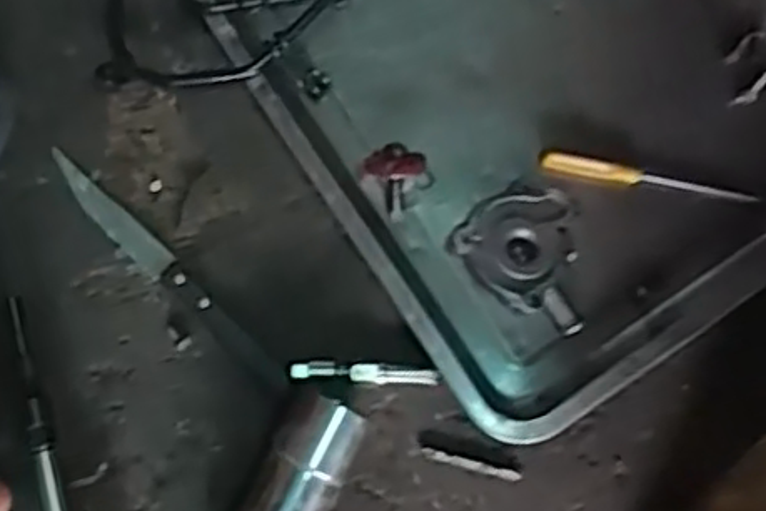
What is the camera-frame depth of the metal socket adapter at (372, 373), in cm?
59.2
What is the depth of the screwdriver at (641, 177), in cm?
62.9
